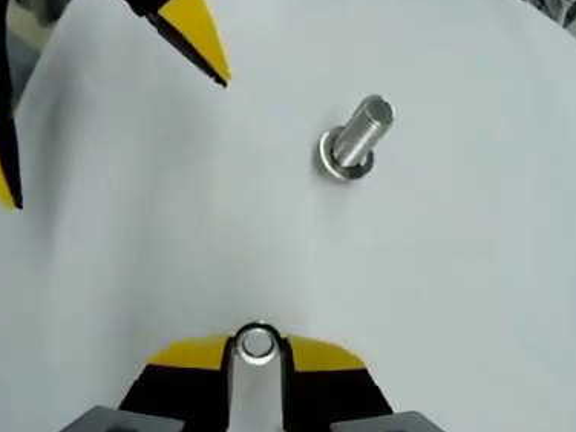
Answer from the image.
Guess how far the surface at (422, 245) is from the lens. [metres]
around 0.21 metres
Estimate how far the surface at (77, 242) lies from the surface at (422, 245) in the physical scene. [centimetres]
around 22 centimetres
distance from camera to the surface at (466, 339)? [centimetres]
around 20 centimetres
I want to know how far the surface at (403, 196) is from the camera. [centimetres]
around 21 centimetres
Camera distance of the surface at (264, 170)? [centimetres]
around 20 centimetres
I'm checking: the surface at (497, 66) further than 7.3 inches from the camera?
yes
